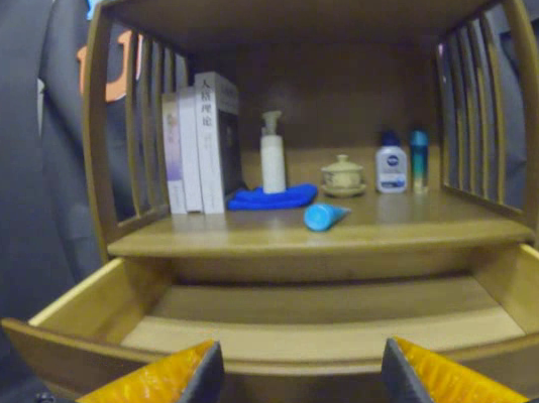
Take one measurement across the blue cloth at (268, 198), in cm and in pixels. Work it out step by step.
Real span ≈ 15.8 cm
Endpoints: (226, 202), (316, 194)
Span in the image = √((316 − 226)² + (202 − 194)²) = 90 px
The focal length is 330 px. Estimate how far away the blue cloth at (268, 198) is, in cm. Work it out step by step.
Depth = focal length × real span ÷ span in the image = 330 × 15.8 ÷ 90 = 57.9 cm
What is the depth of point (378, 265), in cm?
46.4
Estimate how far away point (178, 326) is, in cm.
36.8
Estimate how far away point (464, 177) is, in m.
0.534
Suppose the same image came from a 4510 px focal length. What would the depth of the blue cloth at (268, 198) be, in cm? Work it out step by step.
Depth = focal length × real span ÷ span in the image = 4510 × 15.8 ÷ 90 = 791.8 cm
